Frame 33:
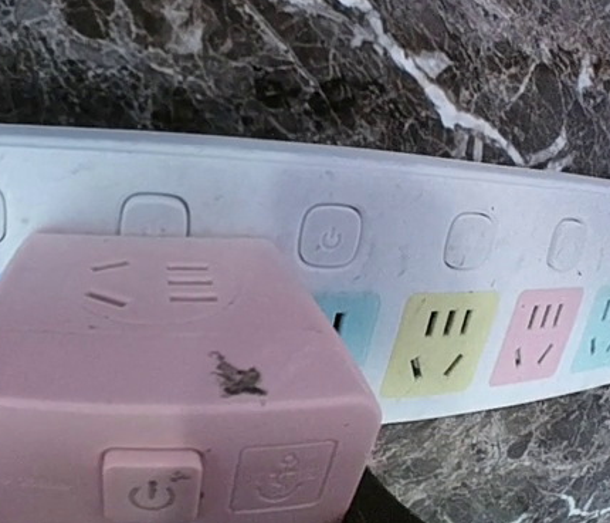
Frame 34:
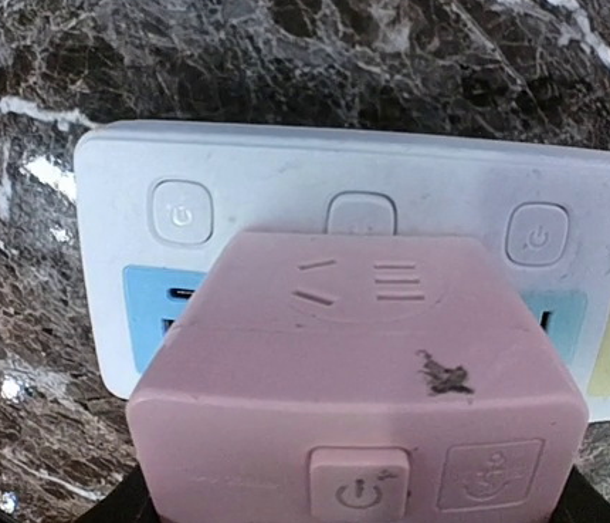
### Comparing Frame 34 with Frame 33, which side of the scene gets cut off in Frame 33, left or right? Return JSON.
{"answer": "left"}

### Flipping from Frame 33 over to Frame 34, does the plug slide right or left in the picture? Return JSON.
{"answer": "right"}

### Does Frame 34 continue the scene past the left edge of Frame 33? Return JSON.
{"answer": "yes"}

